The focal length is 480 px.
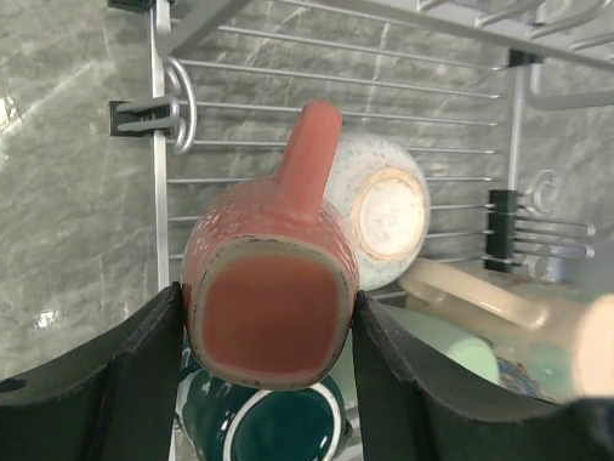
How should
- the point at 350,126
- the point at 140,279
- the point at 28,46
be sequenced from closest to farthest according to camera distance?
the point at 28,46
the point at 140,279
the point at 350,126

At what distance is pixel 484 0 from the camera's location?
1.504 ft

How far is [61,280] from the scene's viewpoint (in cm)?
30.4

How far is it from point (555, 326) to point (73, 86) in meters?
0.33

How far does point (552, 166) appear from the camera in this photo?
53.9 centimetres

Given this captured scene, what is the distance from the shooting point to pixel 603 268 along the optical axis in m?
0.49

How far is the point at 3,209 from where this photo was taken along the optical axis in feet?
0.93

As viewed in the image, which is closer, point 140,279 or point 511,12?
point 511,12

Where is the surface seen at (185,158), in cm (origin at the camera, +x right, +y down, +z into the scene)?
(-8.7, -5.1, 33.6)

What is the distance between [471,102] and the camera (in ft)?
1.53

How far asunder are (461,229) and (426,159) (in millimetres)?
85

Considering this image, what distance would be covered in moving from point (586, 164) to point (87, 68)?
0.54 metres

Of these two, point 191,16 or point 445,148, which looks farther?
point 445,148

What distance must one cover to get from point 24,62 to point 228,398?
0.23m

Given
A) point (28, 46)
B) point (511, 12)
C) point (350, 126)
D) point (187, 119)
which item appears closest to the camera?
point (511, 12)

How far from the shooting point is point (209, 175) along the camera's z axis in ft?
1.13

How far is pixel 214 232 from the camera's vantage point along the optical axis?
0.440 feet

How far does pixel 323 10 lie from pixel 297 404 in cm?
29.0

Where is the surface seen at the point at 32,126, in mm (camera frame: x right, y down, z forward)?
(-169, -64, 286)

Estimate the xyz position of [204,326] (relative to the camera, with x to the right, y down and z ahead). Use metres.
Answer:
(-0.028, 0.026, 0.126)

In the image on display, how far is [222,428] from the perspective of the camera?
0.23 meters

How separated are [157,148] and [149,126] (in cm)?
2.6

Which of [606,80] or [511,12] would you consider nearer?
[511,12]
